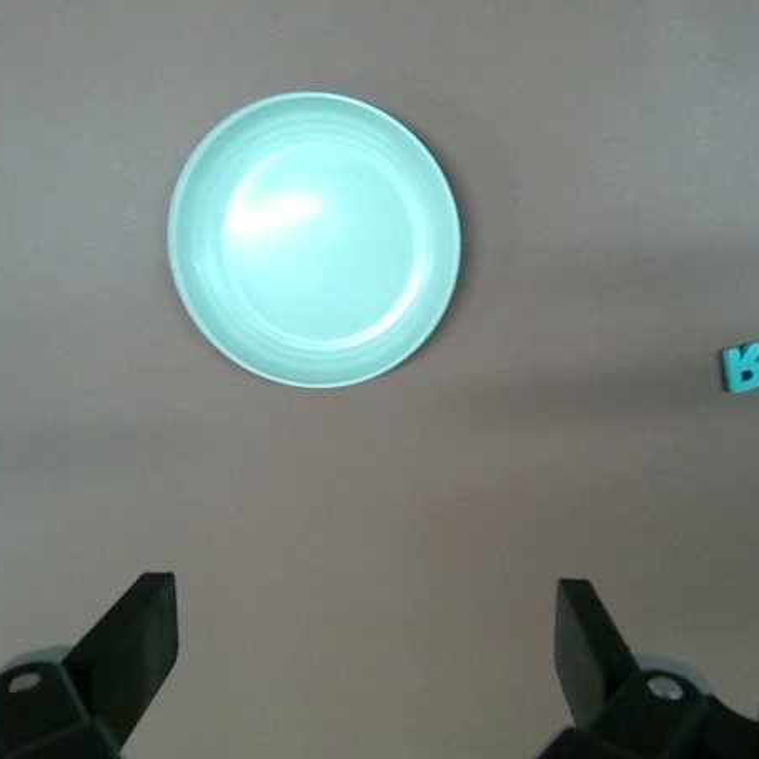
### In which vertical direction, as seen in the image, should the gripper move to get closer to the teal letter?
Up.

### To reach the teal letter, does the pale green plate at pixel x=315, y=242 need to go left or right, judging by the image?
Right.

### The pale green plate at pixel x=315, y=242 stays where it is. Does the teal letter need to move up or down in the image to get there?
Up.

